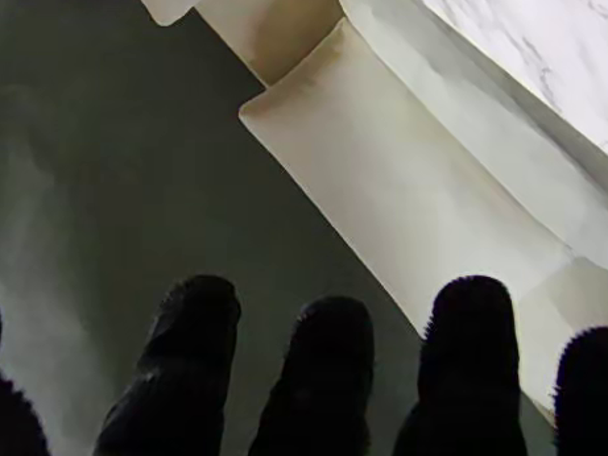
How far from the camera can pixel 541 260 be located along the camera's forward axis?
63.6 centimetres

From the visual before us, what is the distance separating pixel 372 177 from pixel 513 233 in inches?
5.28

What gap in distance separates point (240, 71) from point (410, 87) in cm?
17.1

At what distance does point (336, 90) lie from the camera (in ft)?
2.291

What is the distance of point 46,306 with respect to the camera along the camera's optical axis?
67.0 centimetres

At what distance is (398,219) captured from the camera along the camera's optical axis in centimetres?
66.8

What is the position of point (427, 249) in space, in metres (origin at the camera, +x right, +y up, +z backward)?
(0.110, -0.019, -0.660)

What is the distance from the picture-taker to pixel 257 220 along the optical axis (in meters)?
0.686

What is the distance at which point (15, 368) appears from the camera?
2.181ft

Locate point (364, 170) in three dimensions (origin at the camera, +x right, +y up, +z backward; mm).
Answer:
(56, 54, -681)

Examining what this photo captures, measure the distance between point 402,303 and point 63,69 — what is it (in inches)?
16.13

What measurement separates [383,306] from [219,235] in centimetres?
16.5

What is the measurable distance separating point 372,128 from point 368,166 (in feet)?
0.123

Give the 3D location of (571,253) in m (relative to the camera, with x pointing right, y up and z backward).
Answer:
(0.226, -0.021, -0.631)

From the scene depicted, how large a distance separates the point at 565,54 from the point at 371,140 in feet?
1.085

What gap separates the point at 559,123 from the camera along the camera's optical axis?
0.624 metres

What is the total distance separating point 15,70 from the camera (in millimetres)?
719

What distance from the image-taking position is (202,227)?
0.684 metres
